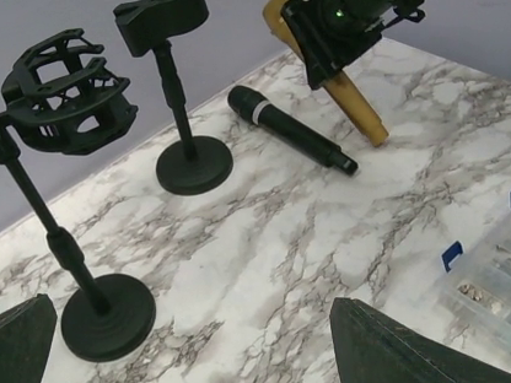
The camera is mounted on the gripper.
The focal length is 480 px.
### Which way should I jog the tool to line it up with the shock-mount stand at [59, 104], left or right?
left

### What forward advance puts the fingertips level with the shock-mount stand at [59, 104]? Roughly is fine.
8 in

